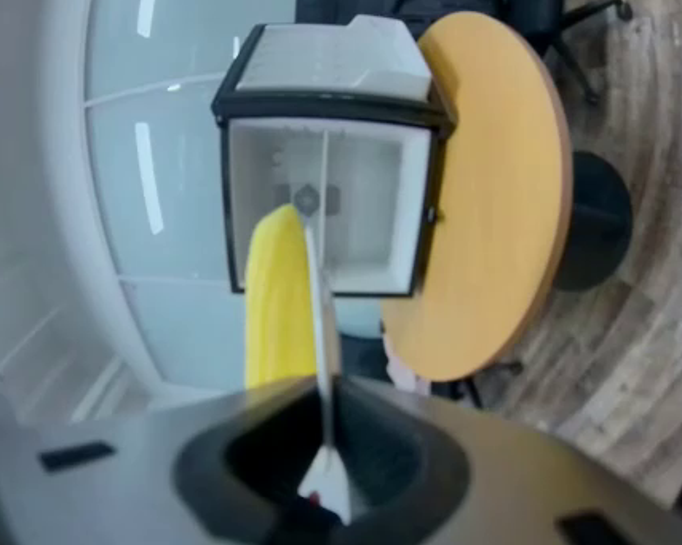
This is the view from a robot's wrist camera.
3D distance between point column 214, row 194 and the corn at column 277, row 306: 1.171 m.
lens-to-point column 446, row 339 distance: 0.465 m.
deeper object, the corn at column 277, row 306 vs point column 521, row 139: Point column 521, row 139.
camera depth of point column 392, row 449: 0.068 m.
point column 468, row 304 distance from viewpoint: 0.398 m.
